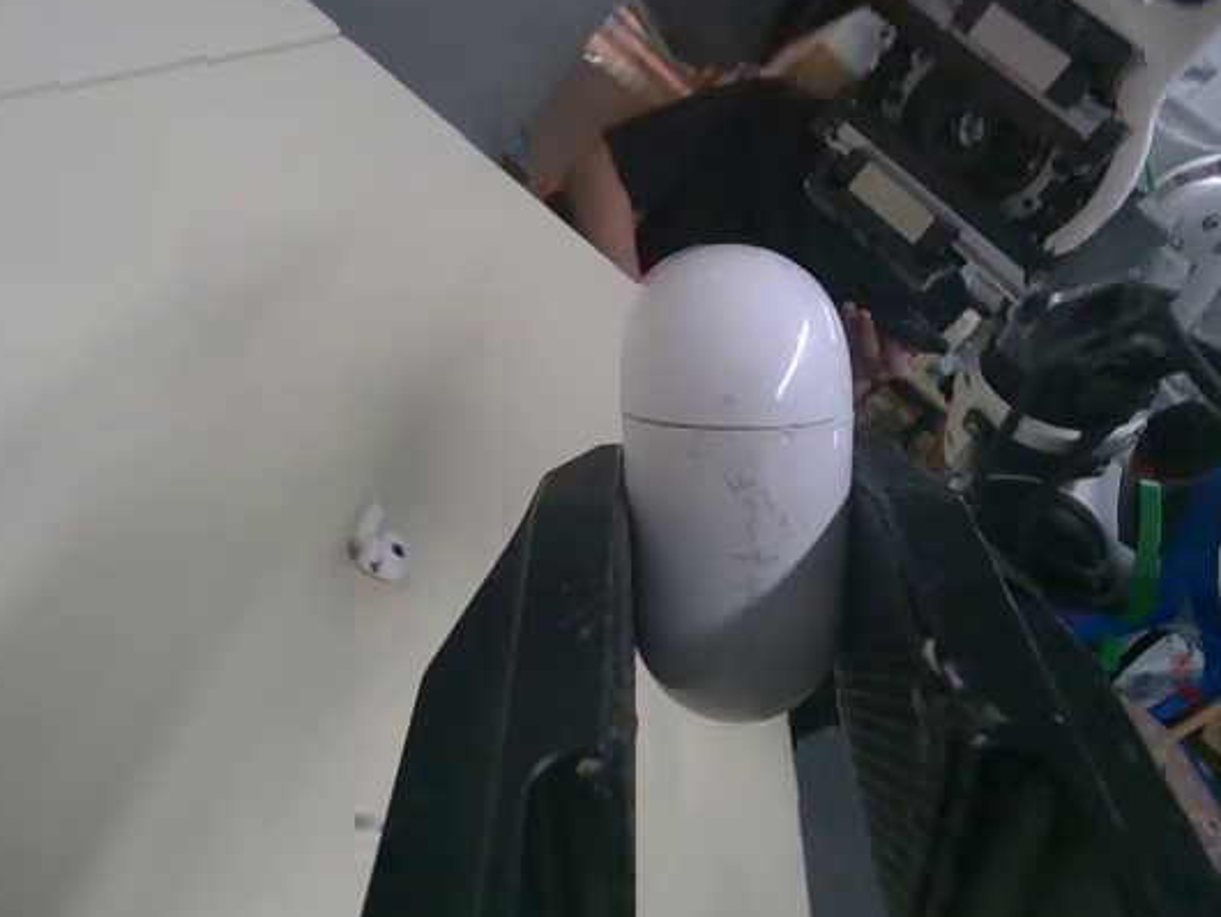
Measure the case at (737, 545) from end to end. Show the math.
True size ~ 4.3 cm
Opposite edges: (737, 247), (737, 722)
Apparent size = 722 - 247 = 475 px
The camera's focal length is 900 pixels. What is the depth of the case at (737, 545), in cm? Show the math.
Distance = focal length * true size / apparent size = 900 * 4.3 / 475 = 8.1 cm
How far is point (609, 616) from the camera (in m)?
0.066
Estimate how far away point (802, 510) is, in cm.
7.6
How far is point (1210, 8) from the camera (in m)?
0.151
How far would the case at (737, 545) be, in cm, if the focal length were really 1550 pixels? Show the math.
Distance = focal length * true size / apparent size = 1550 * 4.3 / 475 = 14.0 cm
